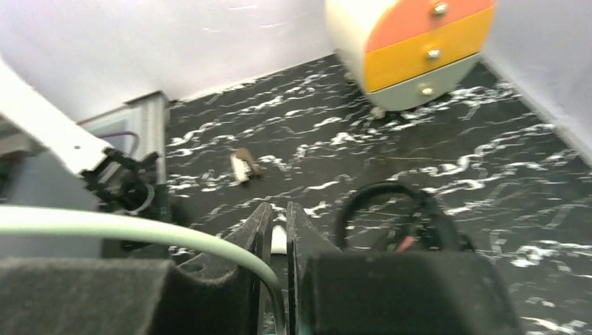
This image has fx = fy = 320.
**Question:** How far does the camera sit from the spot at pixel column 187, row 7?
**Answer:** 66.4 centimeters

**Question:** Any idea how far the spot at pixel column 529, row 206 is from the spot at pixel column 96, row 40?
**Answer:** 86.6 centimeters

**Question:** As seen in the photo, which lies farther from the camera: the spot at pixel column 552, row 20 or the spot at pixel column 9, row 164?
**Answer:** the spot at pixel column 9, row 164

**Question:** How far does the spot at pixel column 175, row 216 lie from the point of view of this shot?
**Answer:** 58.4 centimeters

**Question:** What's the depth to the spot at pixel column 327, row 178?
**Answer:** 57.3 centimeters

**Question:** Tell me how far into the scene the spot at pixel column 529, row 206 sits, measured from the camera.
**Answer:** 47.9 centimeters

